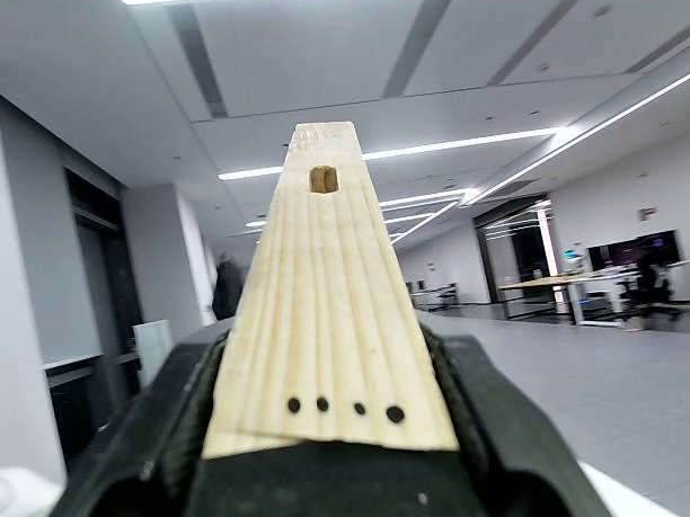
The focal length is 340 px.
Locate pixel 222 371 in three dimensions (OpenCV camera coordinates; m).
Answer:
(-0.025, 0.023, 0.067)

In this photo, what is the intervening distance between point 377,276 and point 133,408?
2.22 inches

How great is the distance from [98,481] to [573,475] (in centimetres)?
7.2

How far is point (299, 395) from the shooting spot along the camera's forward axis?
6.1 centimetres

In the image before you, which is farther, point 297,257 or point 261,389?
point 297,257

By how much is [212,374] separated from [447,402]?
0.151ft

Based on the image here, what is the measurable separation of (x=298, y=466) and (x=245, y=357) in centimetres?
2.4

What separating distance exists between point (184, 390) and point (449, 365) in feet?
0.165

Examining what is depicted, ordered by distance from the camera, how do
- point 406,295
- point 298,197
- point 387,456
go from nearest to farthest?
point 387,456 < point 406,295 < point 298,197

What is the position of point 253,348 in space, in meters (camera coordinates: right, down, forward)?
(-0.019, 0.019, 0.069)

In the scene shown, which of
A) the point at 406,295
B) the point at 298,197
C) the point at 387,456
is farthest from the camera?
the point at 298,197

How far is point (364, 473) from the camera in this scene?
0.053 m

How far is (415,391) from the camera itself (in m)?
0.062

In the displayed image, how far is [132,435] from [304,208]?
0.238ft

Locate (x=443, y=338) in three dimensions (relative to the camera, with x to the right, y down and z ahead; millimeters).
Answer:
(20, 16, 69)

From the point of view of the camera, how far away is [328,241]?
0.093m

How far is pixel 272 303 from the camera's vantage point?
0.078 metres

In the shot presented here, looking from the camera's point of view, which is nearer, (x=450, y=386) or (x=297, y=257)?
(x=450, y=386)

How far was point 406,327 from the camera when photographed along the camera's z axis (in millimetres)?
72

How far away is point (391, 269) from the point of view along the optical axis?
85mm

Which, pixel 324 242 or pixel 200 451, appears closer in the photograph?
pixel 200 451

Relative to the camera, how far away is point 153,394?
0.061m

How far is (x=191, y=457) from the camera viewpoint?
0.190 feet
